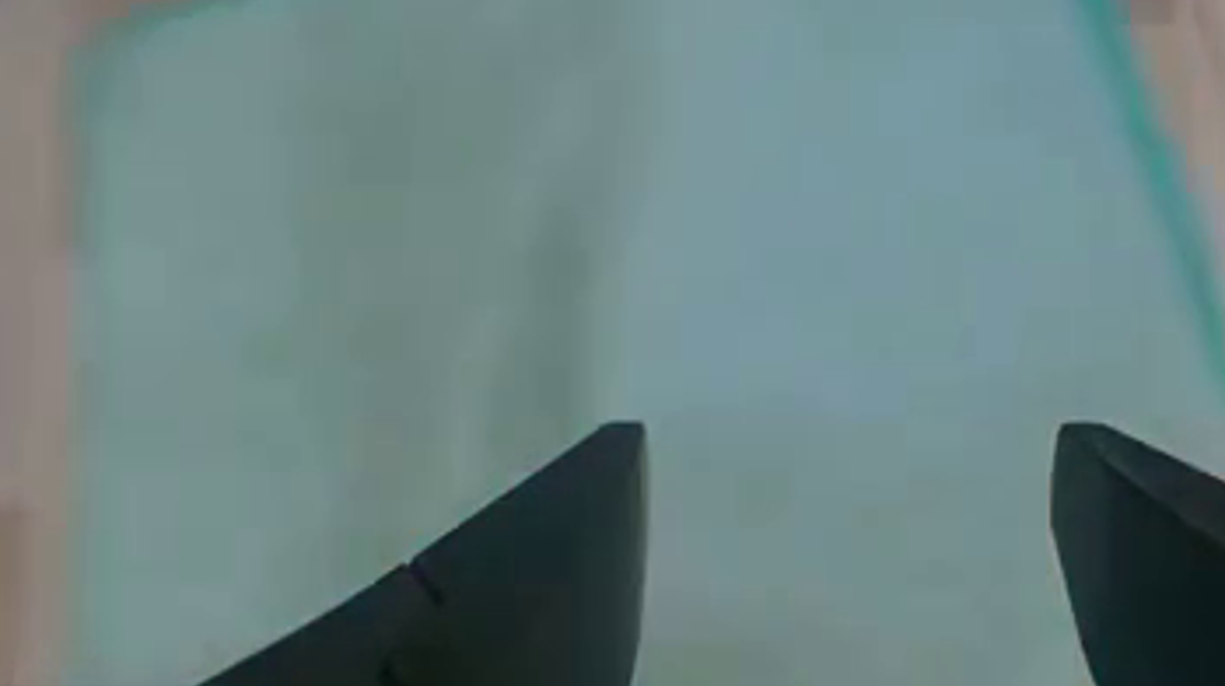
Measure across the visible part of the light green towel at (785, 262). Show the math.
Actual size ~ 33.1 cm
Endpoints: (82, 262), (1202, 262)
Apparent size = 1202 - 82 = 1120 px
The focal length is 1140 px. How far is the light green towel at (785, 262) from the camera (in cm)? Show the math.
Distance = focal length * actual size / apparent size = 1140 * 33.1 / 1120 = 33.7 cm
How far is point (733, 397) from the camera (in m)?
0.30
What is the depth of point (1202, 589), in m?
0.08
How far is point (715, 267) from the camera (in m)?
0.31
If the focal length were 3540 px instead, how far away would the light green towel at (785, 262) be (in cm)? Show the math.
Distance = focal length * actual size / apparent size = 3540 * 33.1 / 1120 = 104.6 cm
